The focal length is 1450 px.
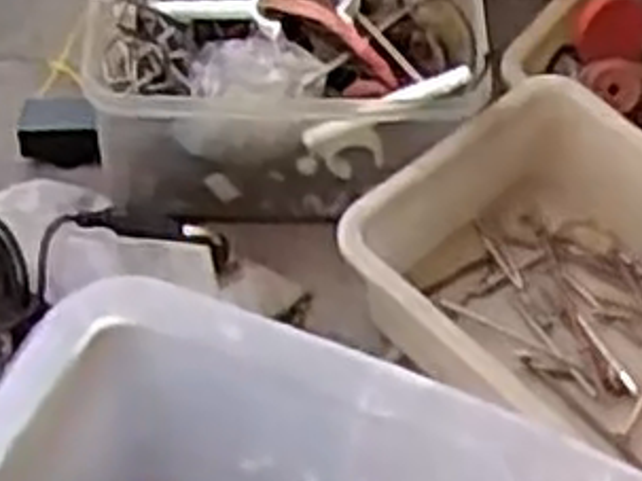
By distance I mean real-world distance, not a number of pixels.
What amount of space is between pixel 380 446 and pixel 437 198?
159mm

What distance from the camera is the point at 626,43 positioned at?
2.612ft

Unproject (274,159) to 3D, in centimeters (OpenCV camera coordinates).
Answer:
(-2.3, -4.0, 72.8)

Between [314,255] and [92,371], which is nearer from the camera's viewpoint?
[92,371]

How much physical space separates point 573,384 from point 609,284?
2.49 inches

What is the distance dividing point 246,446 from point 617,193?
24.5 centimetres

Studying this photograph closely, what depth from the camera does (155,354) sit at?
23.56 inches

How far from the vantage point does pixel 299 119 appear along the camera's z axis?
69.6 centimetres

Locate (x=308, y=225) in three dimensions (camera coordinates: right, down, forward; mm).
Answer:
(-7, -8, 759)

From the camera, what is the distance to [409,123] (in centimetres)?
70.7

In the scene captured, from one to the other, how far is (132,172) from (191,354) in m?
0.18

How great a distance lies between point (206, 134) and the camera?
706 mm

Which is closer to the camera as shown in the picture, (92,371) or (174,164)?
(92,371)

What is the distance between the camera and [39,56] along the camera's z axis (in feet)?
2.75

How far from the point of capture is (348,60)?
722 millimetres

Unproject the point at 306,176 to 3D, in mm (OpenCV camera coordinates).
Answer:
(-7, -32, 736)

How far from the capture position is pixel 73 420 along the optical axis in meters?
0.61

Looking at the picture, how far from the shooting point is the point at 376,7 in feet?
2.48

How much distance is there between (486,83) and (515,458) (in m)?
0.20

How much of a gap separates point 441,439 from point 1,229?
0.22 meters
